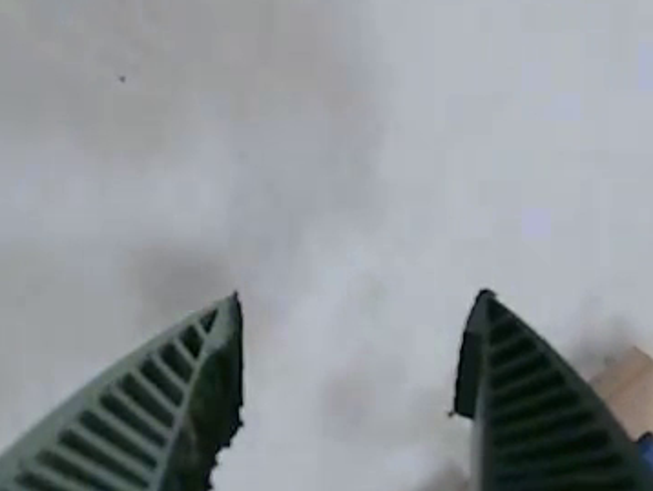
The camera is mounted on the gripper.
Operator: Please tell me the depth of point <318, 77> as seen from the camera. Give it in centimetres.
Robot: Looks like 14.3 centimetres.
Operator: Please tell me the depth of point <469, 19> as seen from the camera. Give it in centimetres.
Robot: Looks like 14.5 centimetres.
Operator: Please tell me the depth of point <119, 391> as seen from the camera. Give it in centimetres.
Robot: Looks like 10.6 centimetres.
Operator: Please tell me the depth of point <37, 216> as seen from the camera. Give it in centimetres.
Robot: Looks like 14.3 centimetres.
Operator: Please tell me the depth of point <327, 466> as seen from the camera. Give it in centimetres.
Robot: Looks like 16.2 centimetres.
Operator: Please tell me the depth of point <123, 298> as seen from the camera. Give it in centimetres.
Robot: Looks like 14.9 centimetres.
